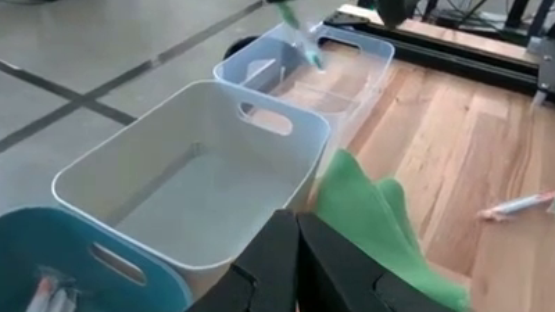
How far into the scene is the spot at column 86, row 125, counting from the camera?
195.9 cm

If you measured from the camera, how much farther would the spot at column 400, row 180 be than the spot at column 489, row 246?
6.2 cm

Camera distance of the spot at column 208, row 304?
6.3 cm

